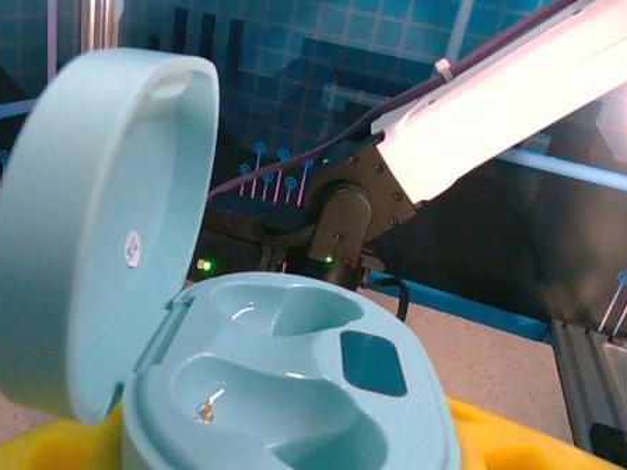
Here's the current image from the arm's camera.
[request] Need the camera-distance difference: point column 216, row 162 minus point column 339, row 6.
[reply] 130 millimetres
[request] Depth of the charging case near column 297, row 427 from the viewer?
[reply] 65 millimetres
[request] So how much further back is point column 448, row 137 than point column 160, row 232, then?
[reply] 249 millimetres
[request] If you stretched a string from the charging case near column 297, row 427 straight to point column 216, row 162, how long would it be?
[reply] 786 millimetres
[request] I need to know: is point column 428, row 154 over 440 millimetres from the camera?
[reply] No
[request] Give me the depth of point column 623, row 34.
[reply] 305 millimetres
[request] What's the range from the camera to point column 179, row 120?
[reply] 85 millimetres
